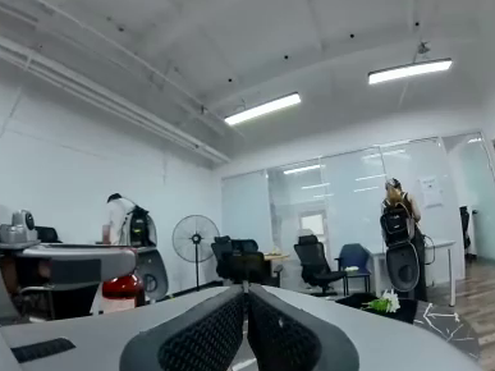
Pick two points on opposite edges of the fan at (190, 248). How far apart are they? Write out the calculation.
Actual size ≈ 72.2 cm
Endpoints: (173, 241), (210, 257)
Size in the image = √((210 - 173)² + (257 - 241)²) = 40 px
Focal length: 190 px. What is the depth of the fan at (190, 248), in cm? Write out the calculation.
Depth = focal length × actual size / size in the image = 190 × 72.2 / 40 = 342.9 cm
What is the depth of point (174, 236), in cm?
309.1
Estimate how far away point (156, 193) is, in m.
3.129
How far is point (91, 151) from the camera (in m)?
2.278
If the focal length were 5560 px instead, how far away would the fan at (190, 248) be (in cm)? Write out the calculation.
Depth = focal length × actual size / size in the image = 5560 × 72.2 / 40 = 10035.8 cm
